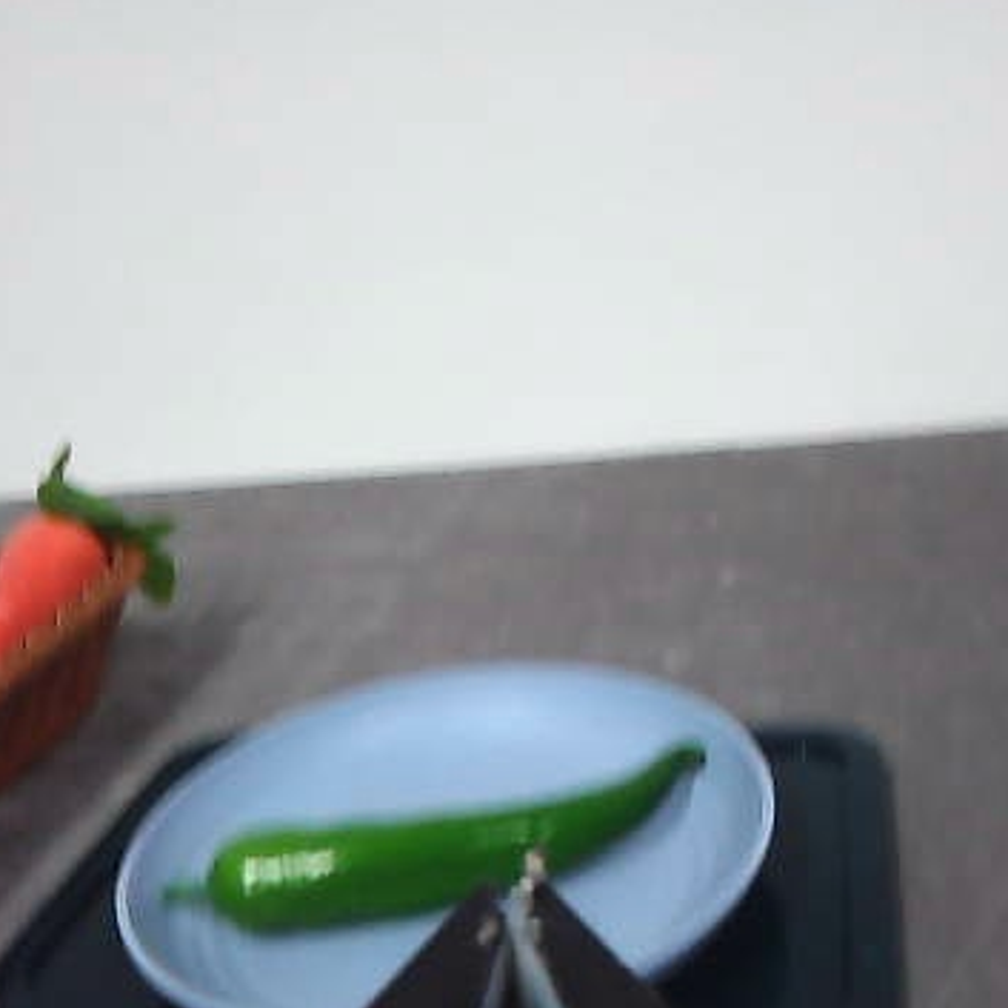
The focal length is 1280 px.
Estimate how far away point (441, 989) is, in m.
0.104
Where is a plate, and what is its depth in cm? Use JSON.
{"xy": [478, 735], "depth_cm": 47.1}
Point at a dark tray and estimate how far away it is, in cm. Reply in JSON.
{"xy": [789, 986], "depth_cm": 34.7}
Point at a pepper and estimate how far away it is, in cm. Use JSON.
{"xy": [346, 872], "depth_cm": 37.9}
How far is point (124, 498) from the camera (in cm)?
83.7
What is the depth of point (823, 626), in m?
0.536
